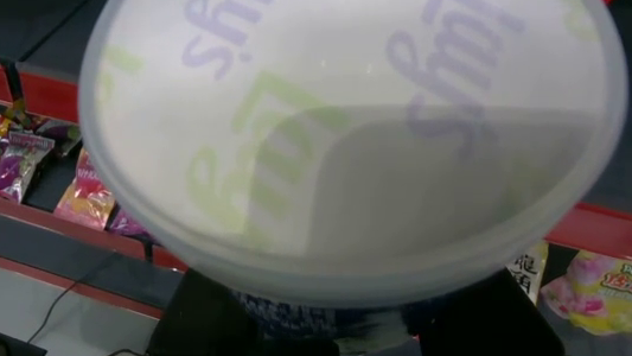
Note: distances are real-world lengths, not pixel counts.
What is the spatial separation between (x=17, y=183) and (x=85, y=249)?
0.386 meters

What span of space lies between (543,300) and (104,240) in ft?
2.576

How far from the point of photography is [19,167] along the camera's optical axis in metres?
0.739

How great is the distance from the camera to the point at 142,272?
103.7cm

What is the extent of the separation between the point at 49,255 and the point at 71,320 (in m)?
0.193

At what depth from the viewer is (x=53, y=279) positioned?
1022 mm

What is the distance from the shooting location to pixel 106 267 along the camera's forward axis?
103.9 centimetres

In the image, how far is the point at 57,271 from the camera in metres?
1.031

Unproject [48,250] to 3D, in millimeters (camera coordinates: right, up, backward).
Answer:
(-739, -202, -1053)

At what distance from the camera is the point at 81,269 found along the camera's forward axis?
1.035m

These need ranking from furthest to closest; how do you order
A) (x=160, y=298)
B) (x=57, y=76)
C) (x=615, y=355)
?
(x=160, y=298), (x=615, y=355), (x=57, y=76)

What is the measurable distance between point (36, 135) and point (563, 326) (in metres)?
1.036

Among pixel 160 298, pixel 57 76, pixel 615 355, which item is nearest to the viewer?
pixel 57 76

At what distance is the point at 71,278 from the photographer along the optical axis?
102.5 centimetres

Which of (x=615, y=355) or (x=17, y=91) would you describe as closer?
(x=17, y=91)

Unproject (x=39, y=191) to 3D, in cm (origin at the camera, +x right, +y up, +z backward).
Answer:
(-53.7, -2.7, -74.0)

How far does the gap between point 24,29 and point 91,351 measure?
0.863 meters

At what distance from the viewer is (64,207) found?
0.719m

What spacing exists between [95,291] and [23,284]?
0.647 ft

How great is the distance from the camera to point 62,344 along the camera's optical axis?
0.969m

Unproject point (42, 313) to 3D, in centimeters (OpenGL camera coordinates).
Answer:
(-70.9, -35.2, -98.9)
